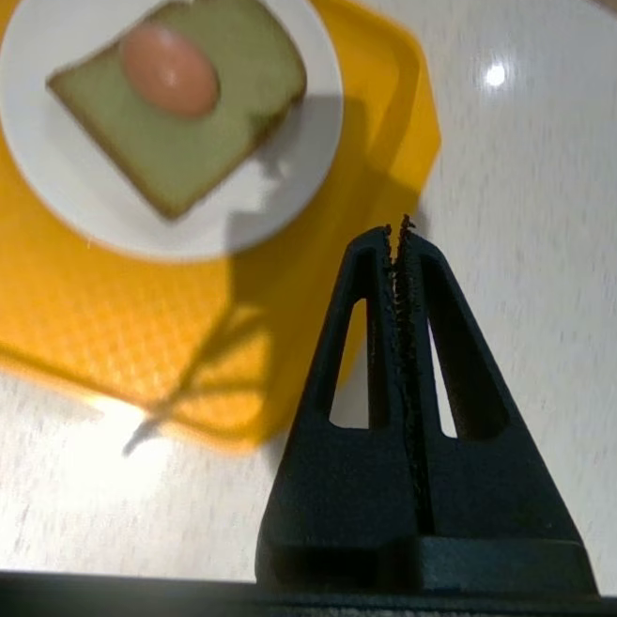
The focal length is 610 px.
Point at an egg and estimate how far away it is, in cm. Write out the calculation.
Pixel: (165, 64)
Opposite edges: (143, 97), (195, 45)
Span in pixels = √((195 - 143)² + (97 - 45)²) = 74 px
Real span ≈ 4.2 cm
Depth = focal length × real span / span in pixels = 610 × 4.2 / 74 = 34.6 cm
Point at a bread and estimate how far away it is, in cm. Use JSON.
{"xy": [177, 153], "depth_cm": 35.9}
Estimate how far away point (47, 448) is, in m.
0.361
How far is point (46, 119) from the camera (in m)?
0.356
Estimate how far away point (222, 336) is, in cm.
38.4
